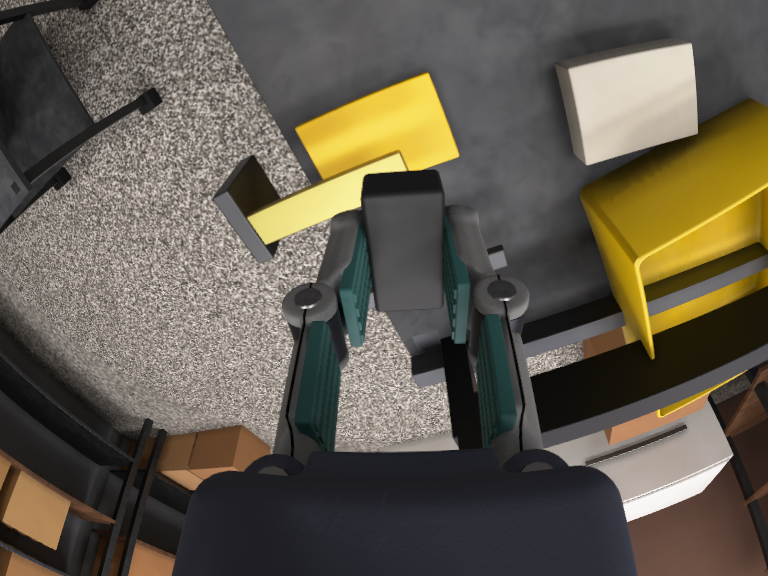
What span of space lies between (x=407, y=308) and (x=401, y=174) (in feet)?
0.163

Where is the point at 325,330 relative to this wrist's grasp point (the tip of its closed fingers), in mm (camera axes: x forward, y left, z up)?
(-37, 22, -21)

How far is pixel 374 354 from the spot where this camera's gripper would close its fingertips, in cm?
172.3

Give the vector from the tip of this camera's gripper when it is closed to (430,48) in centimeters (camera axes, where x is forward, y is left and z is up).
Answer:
(13.9, -2.9, 17.9)

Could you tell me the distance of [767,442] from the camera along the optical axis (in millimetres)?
1928

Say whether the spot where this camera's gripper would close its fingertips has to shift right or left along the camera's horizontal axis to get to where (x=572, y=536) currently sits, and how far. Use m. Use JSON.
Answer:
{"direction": "right", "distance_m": 0.018}

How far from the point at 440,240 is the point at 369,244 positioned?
0.91 inches

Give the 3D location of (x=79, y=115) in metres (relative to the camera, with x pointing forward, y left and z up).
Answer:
(0.750, 0.785, 0.444)

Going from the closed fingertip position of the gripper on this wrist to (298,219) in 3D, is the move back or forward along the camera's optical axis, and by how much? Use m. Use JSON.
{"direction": "forward", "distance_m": 0.159}

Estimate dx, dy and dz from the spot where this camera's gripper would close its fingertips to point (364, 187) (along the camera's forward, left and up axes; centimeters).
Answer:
(-1.3, 1.4, 2.2)

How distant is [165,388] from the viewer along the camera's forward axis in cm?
206.9

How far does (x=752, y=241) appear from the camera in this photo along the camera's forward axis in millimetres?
373

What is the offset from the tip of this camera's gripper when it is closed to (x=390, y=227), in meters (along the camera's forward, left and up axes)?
(-0.011, 0.005, 0.009)

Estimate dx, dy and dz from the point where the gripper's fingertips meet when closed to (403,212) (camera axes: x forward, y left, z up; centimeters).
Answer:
(-1.4, 0.1, 1.3)

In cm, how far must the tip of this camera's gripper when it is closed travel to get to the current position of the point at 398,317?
33.2

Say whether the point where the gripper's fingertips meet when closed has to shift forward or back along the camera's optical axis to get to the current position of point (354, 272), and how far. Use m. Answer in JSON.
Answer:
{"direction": "back", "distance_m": 0.022}

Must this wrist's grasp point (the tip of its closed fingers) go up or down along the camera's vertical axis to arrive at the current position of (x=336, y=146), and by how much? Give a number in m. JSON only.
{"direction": "up", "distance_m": 0.110}

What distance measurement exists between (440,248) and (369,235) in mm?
24

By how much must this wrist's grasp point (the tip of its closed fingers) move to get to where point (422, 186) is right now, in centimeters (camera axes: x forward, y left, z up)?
(-1.6, -0.4, 2.1)

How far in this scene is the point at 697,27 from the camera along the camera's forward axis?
0.757ft
